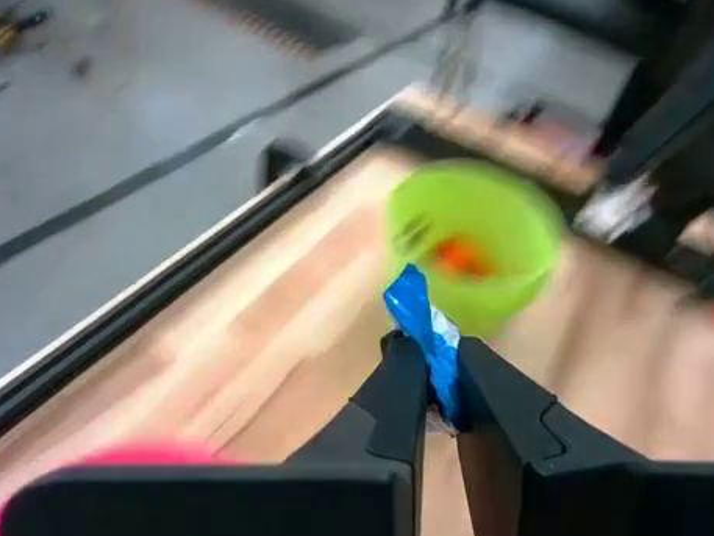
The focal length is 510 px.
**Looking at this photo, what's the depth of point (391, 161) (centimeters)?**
65.4 centimeters.

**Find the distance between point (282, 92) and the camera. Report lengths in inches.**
96.8 inches.

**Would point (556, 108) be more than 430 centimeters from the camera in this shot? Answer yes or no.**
No.

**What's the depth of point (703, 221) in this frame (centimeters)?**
62.8 centimeters.

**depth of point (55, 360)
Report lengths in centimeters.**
39.4 centimeters.

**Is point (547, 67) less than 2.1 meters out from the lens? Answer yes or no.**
No.

